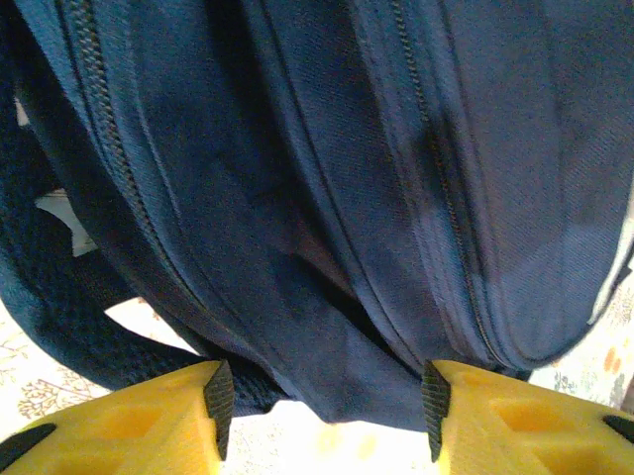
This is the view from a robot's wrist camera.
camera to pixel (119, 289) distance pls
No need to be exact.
15 cm
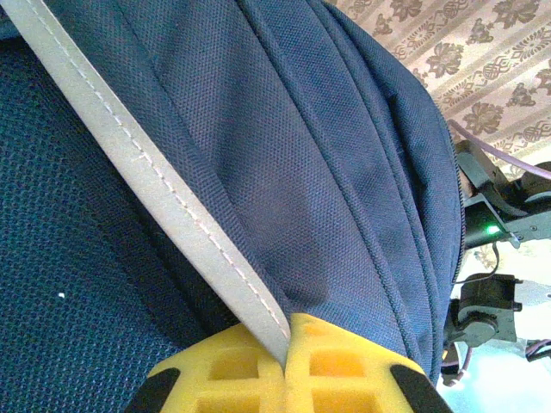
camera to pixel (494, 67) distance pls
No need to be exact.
62 cm
